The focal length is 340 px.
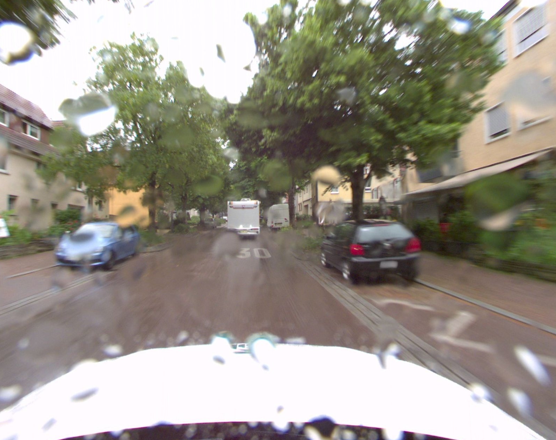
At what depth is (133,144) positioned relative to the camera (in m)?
17.5

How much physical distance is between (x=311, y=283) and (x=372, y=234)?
1714 millimetres

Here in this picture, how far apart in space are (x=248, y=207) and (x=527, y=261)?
16693 mm

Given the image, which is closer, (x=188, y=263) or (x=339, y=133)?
(x=339, y=133)

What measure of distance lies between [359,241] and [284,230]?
1573cm

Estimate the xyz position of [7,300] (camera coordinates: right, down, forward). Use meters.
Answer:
(-5.27, 1.55, 6.09)

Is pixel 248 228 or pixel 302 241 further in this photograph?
pixel 248 228

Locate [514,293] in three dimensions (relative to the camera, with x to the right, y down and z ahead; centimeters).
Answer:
(418, 129, 666)

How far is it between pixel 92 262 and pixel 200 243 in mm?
10209

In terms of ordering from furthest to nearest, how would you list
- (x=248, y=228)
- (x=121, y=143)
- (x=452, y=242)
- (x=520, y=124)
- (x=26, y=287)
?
1. (x=248, y=228)
2. (x=121, y=143)
3. (x=520, y=124)
4. (x=452, y=242)
5. (x=26, y=287)

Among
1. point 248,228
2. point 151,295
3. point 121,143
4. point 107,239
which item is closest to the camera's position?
point 151,295

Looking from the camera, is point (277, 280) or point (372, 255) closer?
point (372, 255)

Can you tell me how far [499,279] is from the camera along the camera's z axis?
7906mm

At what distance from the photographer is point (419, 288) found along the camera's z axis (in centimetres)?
734

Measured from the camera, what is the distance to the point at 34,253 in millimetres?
12909

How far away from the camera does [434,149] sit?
11.9 metres

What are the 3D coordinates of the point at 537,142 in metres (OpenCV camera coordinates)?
(9.07, -2.74, 13.14)

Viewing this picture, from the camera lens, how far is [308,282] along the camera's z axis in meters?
7.90

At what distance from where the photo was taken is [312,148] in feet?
35.0

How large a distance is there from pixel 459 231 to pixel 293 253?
18.8ft

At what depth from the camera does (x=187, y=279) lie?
8.13m

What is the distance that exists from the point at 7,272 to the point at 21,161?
1262cm

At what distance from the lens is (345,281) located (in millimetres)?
8052
